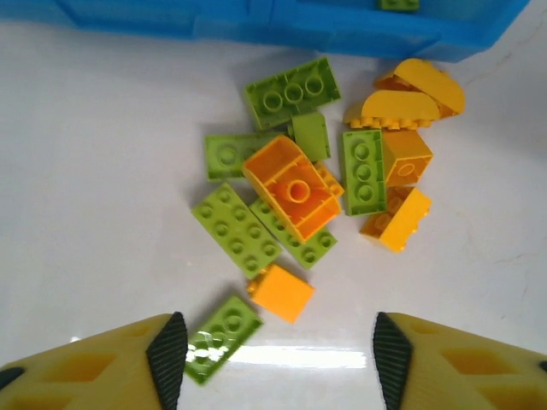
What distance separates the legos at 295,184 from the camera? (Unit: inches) 7.8 inches
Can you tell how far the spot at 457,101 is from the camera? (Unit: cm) 24.8 centimetres
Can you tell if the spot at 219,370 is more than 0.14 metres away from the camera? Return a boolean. true
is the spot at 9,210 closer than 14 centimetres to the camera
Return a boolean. false
